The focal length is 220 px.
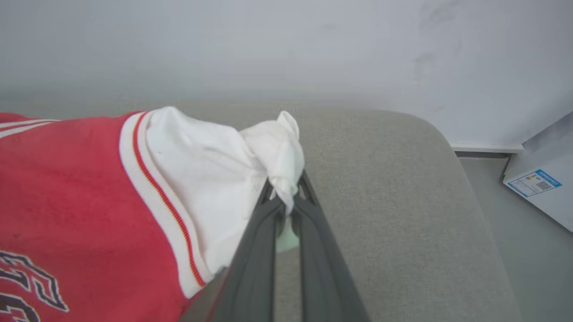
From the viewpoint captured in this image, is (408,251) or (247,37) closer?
(408,251)

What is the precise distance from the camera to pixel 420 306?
0.736 ft

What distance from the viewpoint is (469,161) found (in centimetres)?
66.6

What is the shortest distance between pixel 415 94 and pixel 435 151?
0.231 metres

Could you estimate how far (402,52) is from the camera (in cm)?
42.8

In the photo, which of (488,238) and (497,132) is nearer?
(488,238)

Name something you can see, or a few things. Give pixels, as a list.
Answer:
- white box [546, 179]

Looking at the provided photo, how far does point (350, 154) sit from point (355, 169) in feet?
0.087

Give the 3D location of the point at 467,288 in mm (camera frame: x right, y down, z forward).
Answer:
(209, 149, 239)

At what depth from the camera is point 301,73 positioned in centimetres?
46.8

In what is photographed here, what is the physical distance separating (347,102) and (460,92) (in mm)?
272

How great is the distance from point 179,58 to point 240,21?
0.492 ft

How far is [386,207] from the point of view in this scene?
28.0 cm

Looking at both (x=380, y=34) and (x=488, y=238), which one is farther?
(x=380, y=34)

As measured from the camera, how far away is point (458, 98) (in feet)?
1.729

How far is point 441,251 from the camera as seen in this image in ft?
0.844

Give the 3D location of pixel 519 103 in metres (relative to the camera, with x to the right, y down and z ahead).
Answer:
(0.612, -0.144, 0.538)

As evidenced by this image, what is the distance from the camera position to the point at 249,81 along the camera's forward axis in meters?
0.481
